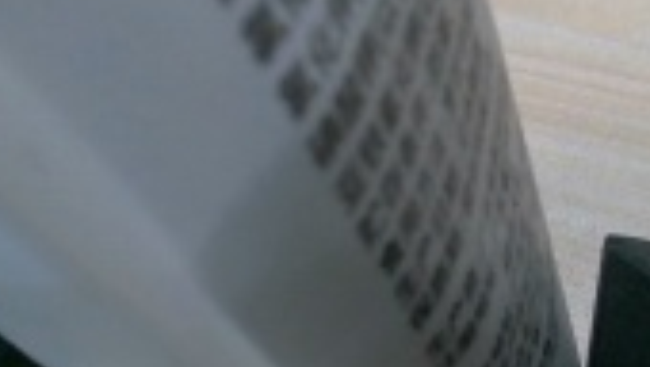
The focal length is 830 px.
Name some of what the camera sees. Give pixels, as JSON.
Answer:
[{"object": "bag", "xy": [300, 82]}]

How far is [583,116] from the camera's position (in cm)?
15.7

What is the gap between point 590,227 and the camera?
143mm

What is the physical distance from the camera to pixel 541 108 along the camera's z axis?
16.2 centimetres

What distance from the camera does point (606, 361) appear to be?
9.1 cm

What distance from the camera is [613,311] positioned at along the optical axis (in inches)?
3.56

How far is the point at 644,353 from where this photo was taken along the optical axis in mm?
85

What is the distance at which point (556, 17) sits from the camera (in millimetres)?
175

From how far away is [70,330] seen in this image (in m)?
0.050
